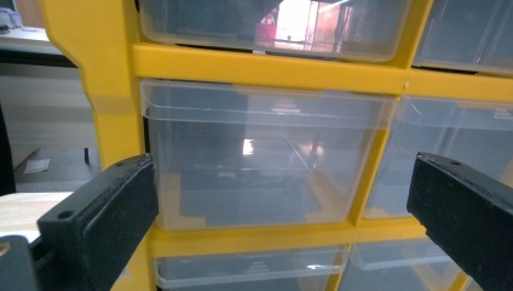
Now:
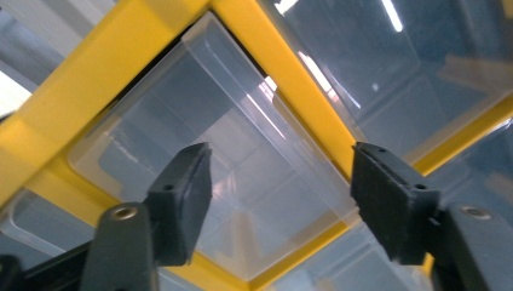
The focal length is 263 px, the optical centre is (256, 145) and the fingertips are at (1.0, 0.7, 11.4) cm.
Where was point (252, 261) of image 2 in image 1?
[340, 202]
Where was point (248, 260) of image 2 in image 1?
[337, 203]
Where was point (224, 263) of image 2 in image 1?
[317, 218]
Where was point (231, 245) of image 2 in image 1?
[318, 200]
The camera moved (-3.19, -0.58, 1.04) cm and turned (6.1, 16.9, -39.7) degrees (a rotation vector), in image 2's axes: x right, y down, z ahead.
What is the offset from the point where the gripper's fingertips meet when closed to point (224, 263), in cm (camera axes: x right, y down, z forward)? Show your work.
Same point in image 1: (317, 218)
Lens distortion: small
Corrected for the turn = (317, 218) rotated by (-6.1, -16.9, 39.7) degrees = (172, 245)
Parallax in x = 172 - 224 = -52 px
Pixels from centre = 172 - 256 = -84 px
Depth = (focal length * move right - pixels from centre * move ahead) / parallax = (263 * (-3.19) - (-84) * 1.04) / (-52) = (-838.97 - (-87.36)) / (-52) = -751.61 / (-52) = 14.5 cm
Right of the camera = (x - centre x) * depth / focal length = (224 - 256) * 14.5 / 263 = -1.8 cm
Down from the camera = (y - centre y) * depth / focal length = (263 - 145) * 14.5 / 263 = 6.5 cm
From the fingertips = (right, down, depth) - fingertips = (-1.8, 6.5, 14.5) - (1.0, 0.7, 11.4) = (-2.8, 5.8, 3.1) cm
Would closing now pinch that exact spot? no
